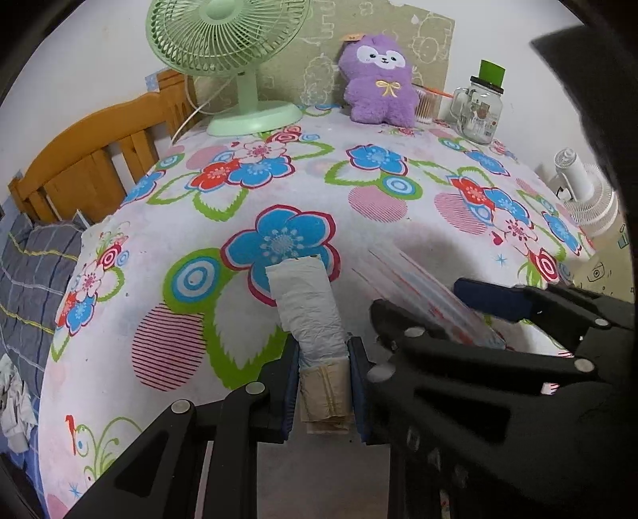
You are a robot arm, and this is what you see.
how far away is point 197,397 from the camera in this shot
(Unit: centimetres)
Maybe 10.9 cm.
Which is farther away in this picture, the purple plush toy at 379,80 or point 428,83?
Point 428,83 is more distant.
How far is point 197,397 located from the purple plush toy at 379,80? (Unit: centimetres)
About 47.7 cm, straight-line.
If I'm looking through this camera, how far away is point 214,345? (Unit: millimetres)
Close to 129 mm.
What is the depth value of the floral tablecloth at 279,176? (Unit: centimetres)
Close to 23.7 cm.
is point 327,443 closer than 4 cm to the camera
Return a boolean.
false
